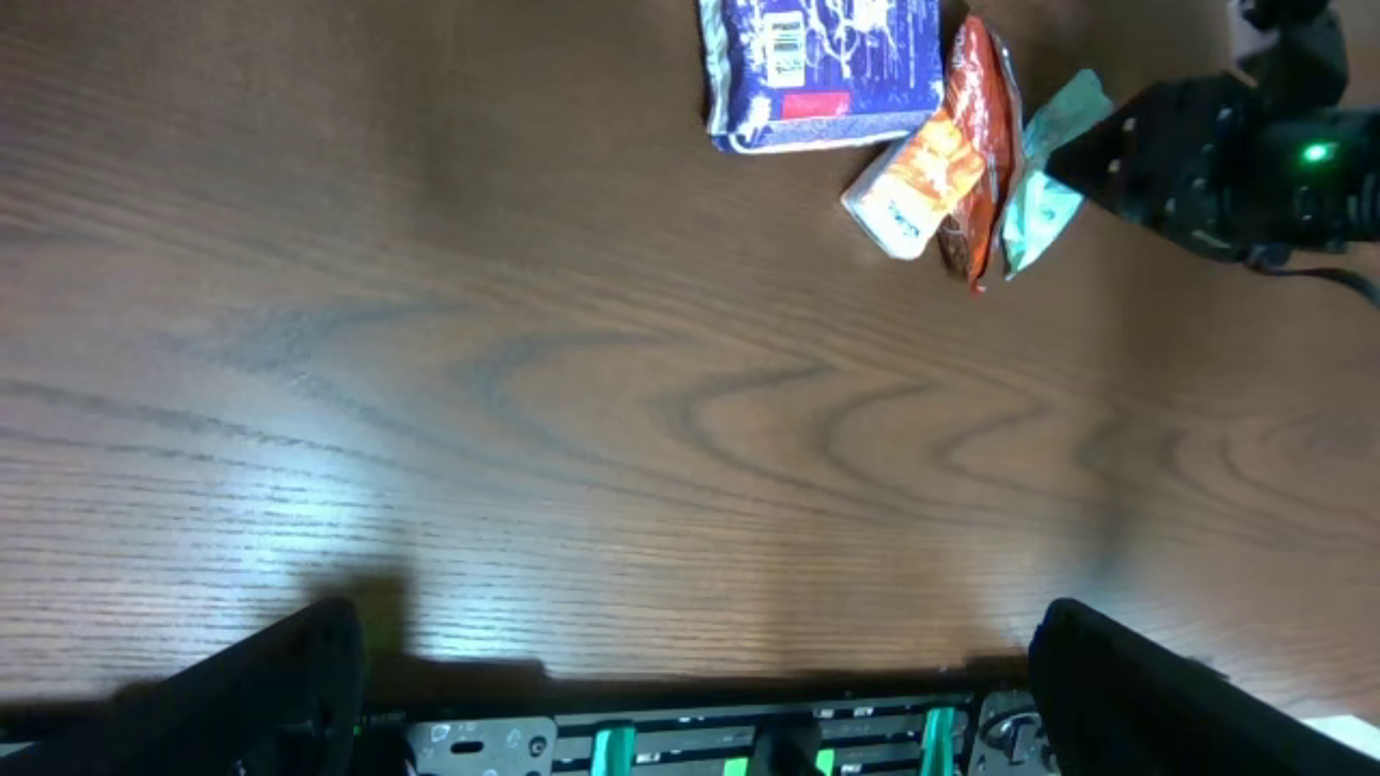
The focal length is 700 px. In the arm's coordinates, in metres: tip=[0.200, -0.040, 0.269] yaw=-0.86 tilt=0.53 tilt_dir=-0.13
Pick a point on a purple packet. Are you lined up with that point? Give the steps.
Purple packet: pixel (826, 67)
Spot straight below the gripper: (467, 397)
Error right in the image ≈ 0.168 m
Error up in the image ≈ 0.165 m
Image right, in the arm's axes = (cos(yaw), sin(yaw)) = (cos(-0.86), sin(-0.86)) = (0.652, -0.758)
Image up, in the arm's axes = (-sin(yaw), cos(yaw)) = (0.758, 0.652)
Move = error right * image right + error up * image up = 0.168 * (0.652, -0.758) + 0.165 * (0.758, 0.652) = (0.235, -0.020) m
New position = tip + move = (0.200, -0.040) + (0.235, -0.020) = (0.435, -0.060) m
Distance to move = sqrt(0.235^2 + (-0.020)^2) = 0.236 m
Lined up (within 0.02 m)? 0.236 >= 0.02, so no
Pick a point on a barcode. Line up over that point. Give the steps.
Barcode: pixel (788, 52)
Spot straight below the gripper: (467, 397)
Error right in the image ≈ 0.147 m
Error up in the image ≈ 0.169 m
Image right, in the arm's axes = (cos(yaw), sin(yaw)) = (cos(-0.86), sin(-0.86)) = (0.652, -0.758)
Image up, in the arm's axes = (-sin(yaw), cos(yaw)) = (0.758, 0.652)
Move = error right * image right + error up * image up = 0.147 * (0.652, -0.758) + 0.169 * (0.758, 0.652) = (0.224, -0.001) m
New position = tip + move = (0.200, -0.040) + (0.224, -0.001) = (0.424, -0.041) m
Distance to move = sqrt(0.224^2 + (-0.001)^2) = 0.224 m
Already lined up (within 0.02 m)? 0.224 >= 0.02, so no
